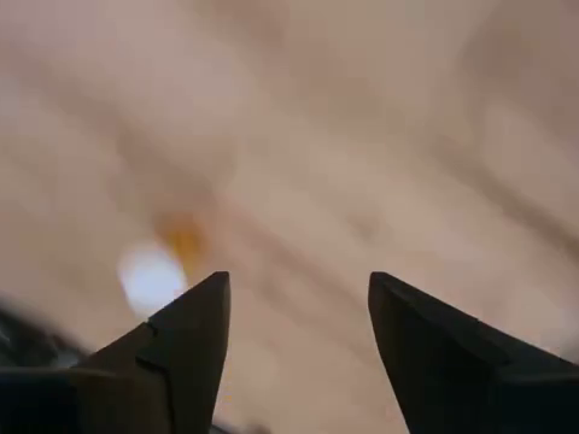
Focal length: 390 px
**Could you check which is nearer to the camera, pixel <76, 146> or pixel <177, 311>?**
Pixel <177, 311>

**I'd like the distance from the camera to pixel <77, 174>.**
305 millimeters

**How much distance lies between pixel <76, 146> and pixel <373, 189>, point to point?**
233 millimeters

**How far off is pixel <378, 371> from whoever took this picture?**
366 millimeters

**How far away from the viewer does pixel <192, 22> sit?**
267 millimeters

